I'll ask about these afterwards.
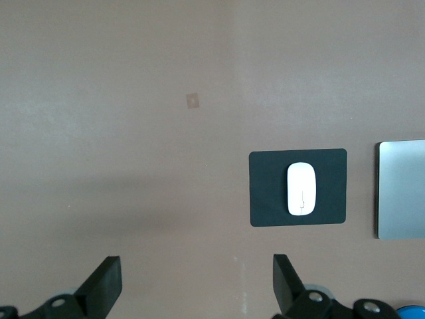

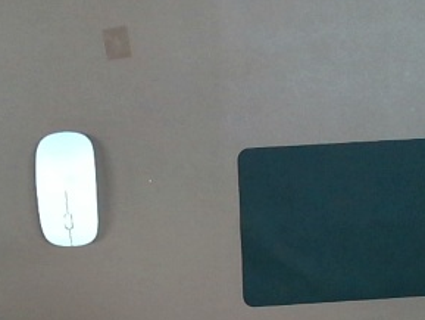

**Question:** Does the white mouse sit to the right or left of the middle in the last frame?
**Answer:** left

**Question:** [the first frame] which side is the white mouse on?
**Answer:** right

